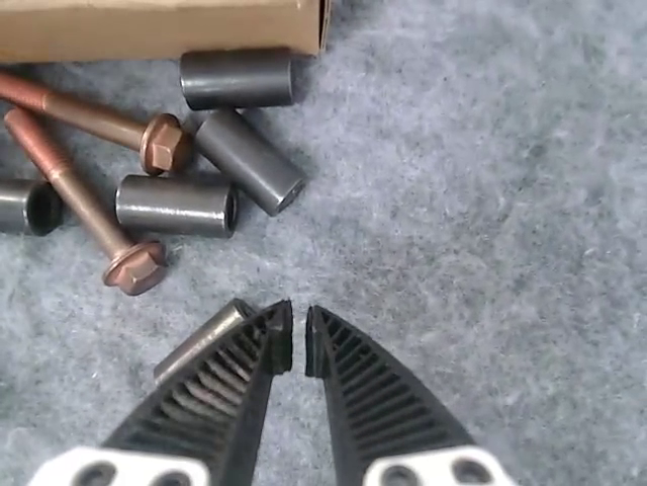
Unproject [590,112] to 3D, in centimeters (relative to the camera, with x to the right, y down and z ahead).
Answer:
(8.7, -4.4, 15.4)

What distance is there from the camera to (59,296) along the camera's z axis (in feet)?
0.512

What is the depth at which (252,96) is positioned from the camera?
14.5 cm

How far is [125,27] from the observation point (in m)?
0.128

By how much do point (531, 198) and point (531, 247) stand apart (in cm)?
1.6

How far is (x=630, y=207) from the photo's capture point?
15.3 cm

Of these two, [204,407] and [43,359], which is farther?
[43,359]

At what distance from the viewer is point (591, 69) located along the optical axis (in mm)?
155

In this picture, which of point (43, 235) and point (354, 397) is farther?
point (43, 235)

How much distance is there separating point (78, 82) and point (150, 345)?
94 mm

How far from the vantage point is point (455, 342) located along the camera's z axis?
0.153m

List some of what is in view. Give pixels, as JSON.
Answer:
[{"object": "dark cylindrical sleeve", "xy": [197, 341]}]

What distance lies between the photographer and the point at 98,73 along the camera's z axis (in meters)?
0.158

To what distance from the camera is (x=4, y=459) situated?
0.507 ft

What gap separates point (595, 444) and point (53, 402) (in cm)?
18.3

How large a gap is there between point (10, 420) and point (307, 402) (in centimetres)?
10.2

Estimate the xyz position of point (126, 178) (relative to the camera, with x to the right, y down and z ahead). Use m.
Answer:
(-0.065, -0.020, 0.144)
